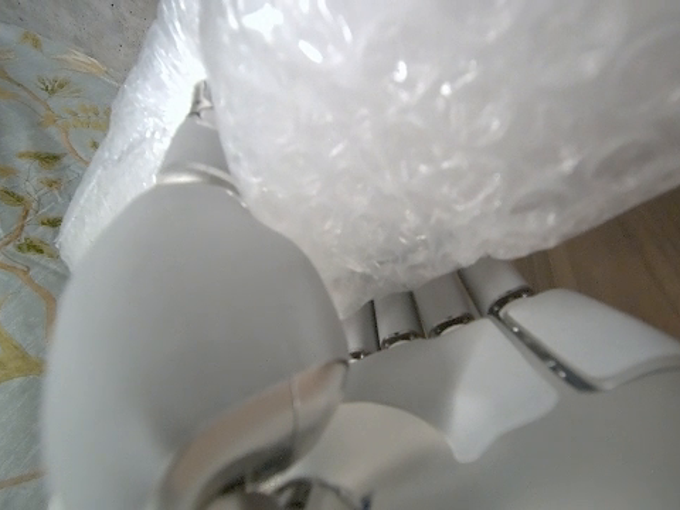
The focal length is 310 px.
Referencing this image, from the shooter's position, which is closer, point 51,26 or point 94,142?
point 94,142

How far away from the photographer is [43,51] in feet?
2.186

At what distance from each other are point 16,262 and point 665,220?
596 millimetres

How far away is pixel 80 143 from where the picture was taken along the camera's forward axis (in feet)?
1.846

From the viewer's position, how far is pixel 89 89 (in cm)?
65.0

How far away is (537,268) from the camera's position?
21.3 centimetres

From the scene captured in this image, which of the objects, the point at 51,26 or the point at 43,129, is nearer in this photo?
the point at 43,129

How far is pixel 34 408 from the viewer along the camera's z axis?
0.319 m

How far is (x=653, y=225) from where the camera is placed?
15.3 cm

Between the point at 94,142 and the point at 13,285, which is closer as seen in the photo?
the point at 13,285

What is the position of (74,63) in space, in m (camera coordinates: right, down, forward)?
(-0.529, -0.353, 0.679)

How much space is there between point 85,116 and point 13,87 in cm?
10.5

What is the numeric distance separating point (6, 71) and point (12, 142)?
193 mm

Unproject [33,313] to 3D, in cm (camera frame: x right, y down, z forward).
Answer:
(-33.6, 6.0, 37.0)

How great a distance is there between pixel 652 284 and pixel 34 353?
1.691 feet

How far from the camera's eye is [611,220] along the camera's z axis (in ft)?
0.584

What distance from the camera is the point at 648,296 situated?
0.462ft
